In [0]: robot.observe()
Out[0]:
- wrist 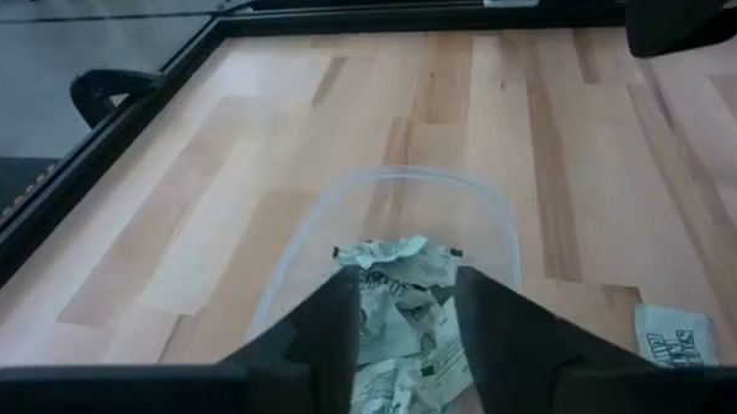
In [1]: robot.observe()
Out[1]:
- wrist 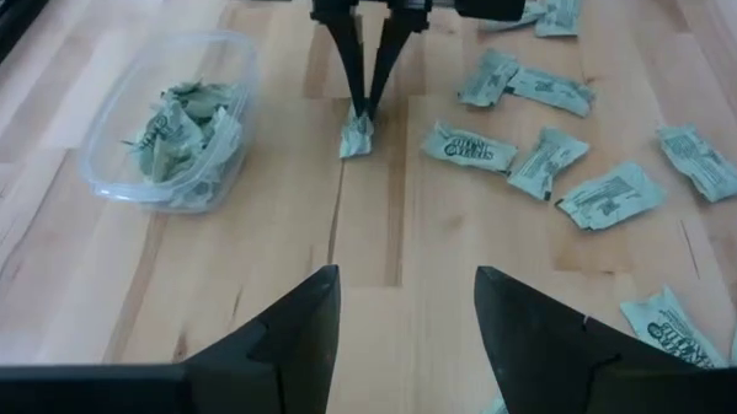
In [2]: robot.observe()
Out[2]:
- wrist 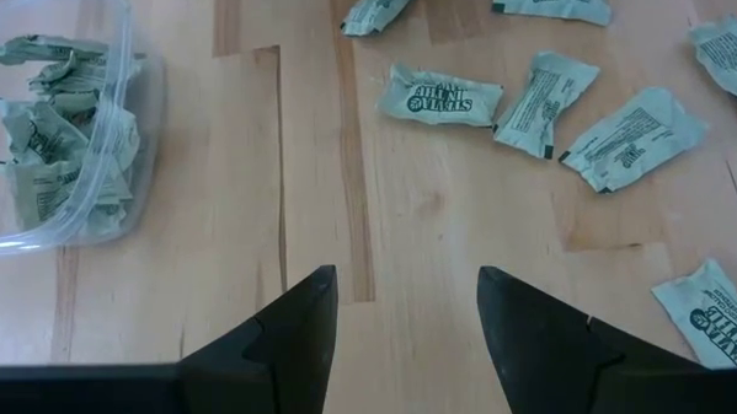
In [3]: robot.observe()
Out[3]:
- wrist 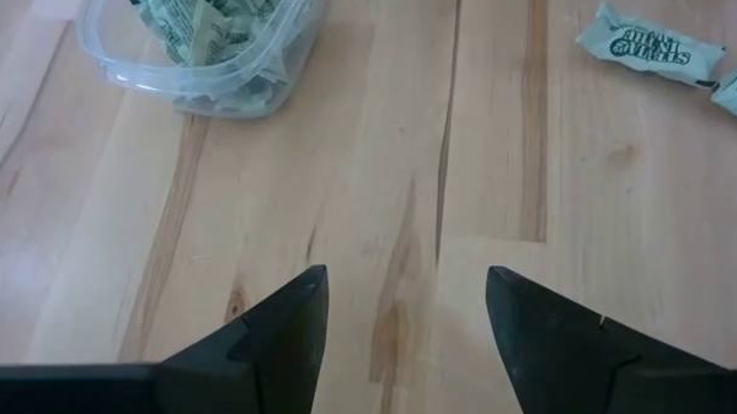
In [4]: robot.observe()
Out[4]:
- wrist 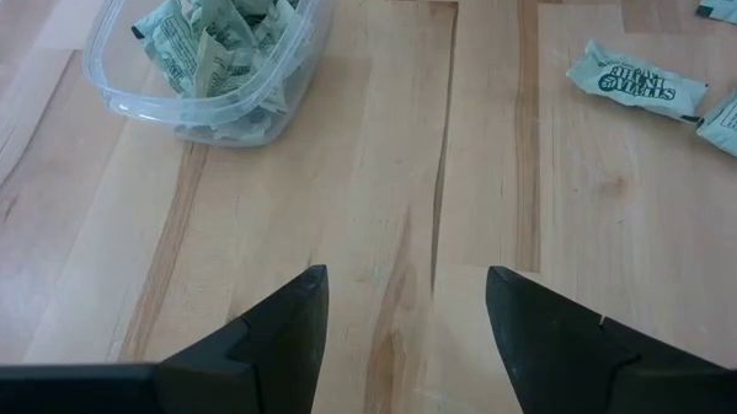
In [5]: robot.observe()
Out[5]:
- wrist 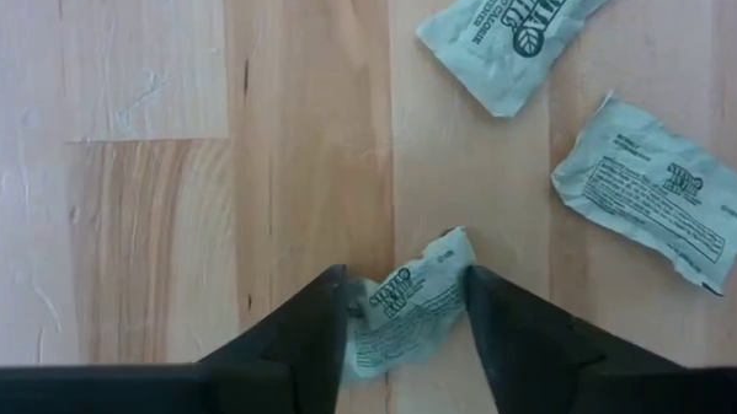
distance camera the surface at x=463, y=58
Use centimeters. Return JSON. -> {"result_cm": 10.5}
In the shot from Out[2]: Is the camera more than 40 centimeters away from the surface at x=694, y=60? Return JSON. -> {"result": false}
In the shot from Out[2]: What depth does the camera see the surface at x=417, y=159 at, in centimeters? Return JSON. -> {"result_cm": 20.3}
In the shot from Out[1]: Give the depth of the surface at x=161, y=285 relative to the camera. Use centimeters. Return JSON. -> {"result_cm": 25.4}
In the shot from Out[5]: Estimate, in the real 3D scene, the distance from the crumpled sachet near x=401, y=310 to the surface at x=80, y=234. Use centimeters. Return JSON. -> {"result_cm": 8.7}
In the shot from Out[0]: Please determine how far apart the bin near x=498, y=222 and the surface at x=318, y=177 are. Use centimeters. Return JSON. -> {"result_cm": 12.3}
